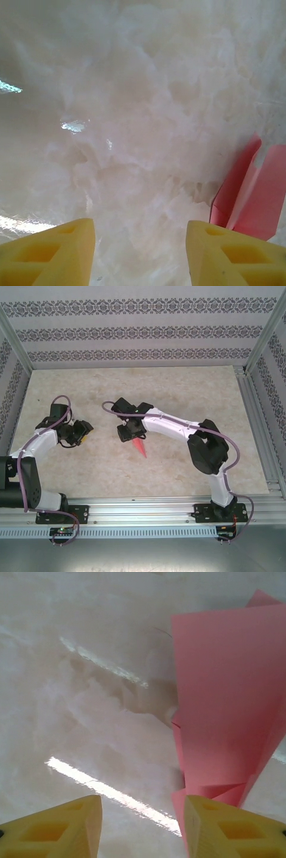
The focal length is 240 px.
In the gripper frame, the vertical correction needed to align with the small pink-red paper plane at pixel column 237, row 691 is twenty-four millimetres up.
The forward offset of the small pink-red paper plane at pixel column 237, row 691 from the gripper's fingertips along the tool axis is sixty-eight millimetres.
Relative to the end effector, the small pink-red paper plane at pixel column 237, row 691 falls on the right.
